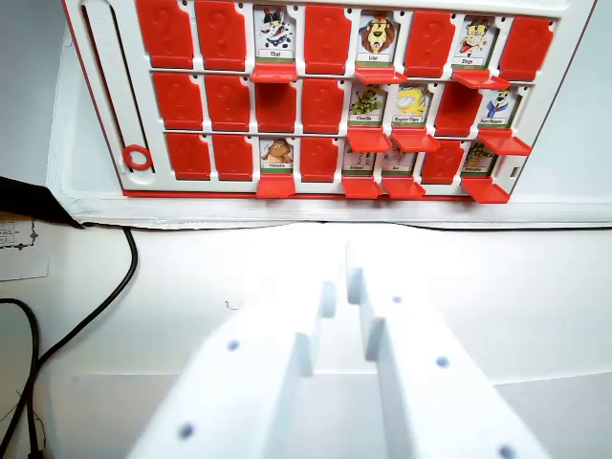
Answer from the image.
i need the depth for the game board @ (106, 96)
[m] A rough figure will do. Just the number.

0.22

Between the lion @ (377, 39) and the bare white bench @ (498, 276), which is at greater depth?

bare white bench

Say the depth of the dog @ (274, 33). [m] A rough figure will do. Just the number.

0.20

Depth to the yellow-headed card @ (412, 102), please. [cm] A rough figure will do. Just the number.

24

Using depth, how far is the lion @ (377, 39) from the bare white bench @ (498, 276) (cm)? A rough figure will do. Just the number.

22

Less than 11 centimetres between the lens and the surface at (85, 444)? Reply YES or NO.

NO.

